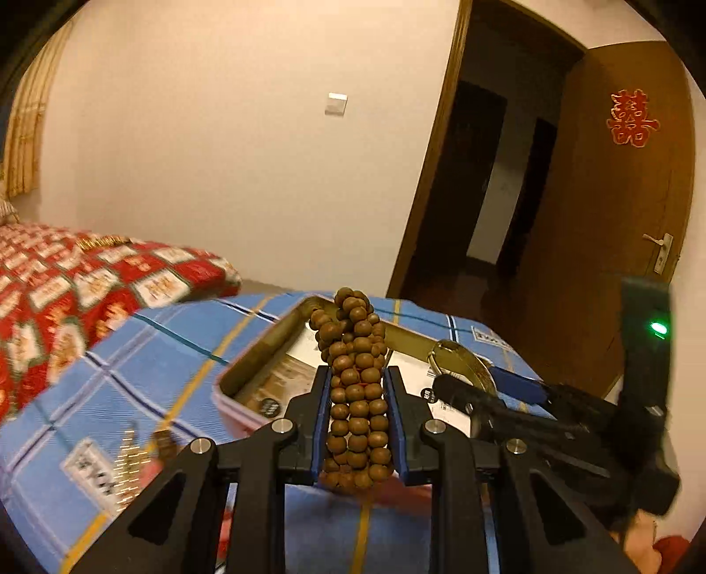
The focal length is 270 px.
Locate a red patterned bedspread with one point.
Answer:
(66,300)

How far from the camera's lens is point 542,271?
1.219 m

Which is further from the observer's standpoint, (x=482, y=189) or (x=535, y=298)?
(x=482, y=189)

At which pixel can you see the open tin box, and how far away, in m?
[252, 358], 0.195 m

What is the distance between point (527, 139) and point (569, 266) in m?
2.143

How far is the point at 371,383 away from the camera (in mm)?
112

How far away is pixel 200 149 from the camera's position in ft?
3.374

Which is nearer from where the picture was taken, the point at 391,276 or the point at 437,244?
the point at 391,276

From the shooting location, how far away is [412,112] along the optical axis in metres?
0.955

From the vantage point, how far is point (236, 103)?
92.6 cm

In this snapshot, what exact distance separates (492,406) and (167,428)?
0.700ft

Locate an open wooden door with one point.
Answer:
[618,199]

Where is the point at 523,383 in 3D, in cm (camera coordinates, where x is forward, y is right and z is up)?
(17.4, 12.9, -6.0)

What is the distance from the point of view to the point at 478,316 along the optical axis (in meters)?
1.967

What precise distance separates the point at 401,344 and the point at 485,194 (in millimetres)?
2878

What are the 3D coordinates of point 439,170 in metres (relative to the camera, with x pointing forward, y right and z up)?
(2.405, 0.840, 1.347)

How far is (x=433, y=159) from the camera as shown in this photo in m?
1.056

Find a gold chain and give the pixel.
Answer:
(128, 459)

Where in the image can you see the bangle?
(459, 360)

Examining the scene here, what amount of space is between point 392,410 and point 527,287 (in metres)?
1.603

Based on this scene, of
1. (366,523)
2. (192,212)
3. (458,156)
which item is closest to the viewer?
(366,523)

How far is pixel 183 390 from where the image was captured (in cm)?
18.2
